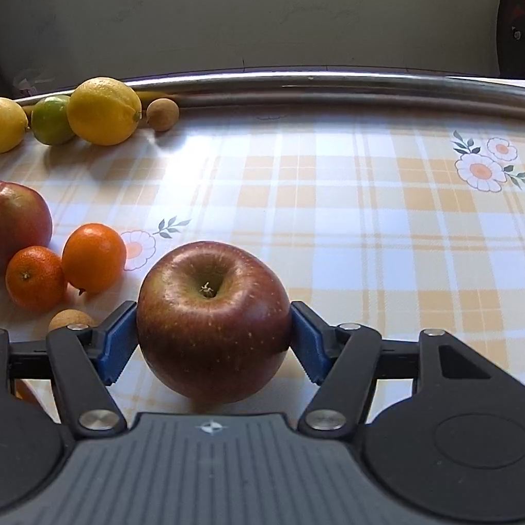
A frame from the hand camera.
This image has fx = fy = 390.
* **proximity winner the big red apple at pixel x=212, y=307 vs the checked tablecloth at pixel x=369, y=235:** the big red apple
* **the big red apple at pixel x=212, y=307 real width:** 51 mm
